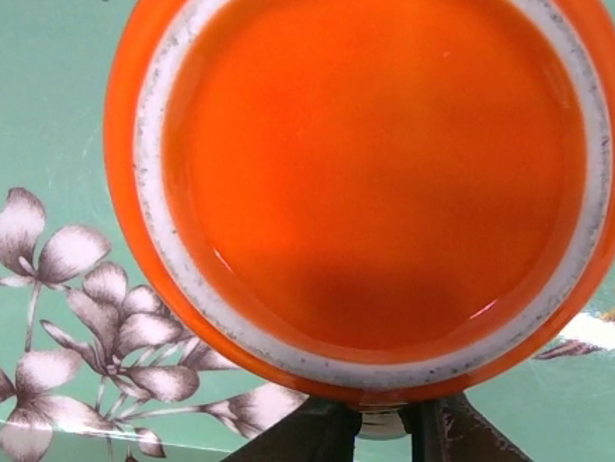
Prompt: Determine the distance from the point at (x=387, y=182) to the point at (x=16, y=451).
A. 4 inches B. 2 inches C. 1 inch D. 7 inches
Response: D.

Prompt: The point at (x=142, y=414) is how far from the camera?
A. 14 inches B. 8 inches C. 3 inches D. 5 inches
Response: B.

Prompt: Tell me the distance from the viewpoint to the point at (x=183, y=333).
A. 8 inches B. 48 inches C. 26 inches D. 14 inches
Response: A.

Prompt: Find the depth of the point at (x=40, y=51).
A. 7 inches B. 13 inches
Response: A.

